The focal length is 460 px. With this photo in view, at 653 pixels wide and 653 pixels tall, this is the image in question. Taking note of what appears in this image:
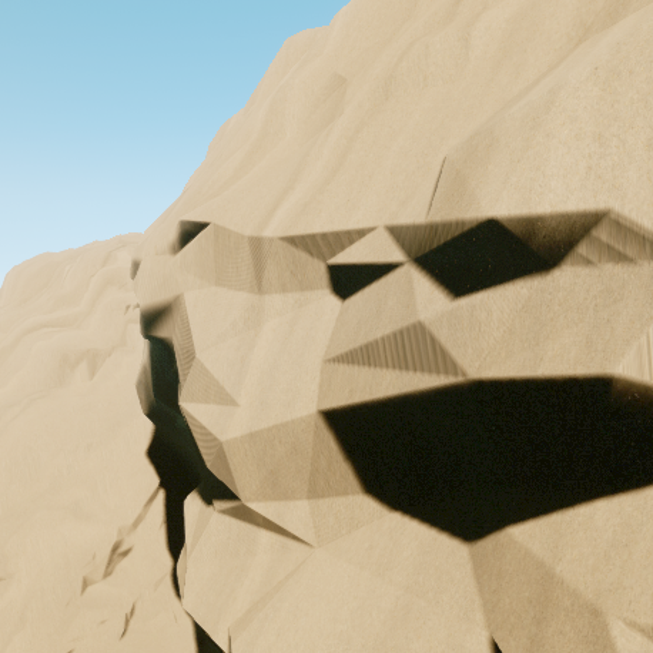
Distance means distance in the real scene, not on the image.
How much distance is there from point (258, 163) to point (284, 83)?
1.24 metres

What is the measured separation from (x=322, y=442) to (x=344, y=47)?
491 cm

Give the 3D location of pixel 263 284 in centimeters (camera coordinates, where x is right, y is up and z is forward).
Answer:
(-57, 38, 433)

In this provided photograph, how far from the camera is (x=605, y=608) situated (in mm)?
1665

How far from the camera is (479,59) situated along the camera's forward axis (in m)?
3.80

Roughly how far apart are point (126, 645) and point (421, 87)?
14015mm

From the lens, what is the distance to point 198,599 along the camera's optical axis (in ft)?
14.1

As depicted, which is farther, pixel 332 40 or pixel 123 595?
pixel 123 595

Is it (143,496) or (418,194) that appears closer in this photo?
(418,194)

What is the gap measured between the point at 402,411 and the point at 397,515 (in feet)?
2.88

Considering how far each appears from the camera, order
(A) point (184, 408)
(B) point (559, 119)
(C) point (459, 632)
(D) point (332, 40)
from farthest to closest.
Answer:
(D) point (332, 40)
(A) point (184, 408)
(C) point (459, 632)
(B) point (559, 119)

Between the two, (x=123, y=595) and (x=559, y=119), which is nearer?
(x=559, y=119)

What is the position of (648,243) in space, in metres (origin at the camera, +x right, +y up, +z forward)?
(1.23, 0.32, 1.66)

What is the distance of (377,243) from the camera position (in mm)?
3322

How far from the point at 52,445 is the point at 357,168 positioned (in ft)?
40.6

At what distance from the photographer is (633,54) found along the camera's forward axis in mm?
1973

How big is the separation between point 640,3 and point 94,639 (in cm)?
1499

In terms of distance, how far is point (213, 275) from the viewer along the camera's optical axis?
203 inches

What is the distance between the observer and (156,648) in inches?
470

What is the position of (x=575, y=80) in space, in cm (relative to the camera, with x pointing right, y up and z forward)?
(118, 115, 213)

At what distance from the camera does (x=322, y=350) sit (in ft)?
12.1

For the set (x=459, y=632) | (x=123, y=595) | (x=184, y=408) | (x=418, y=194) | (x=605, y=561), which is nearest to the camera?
(x=605, y=561)

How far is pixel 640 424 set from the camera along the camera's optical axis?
1692mm
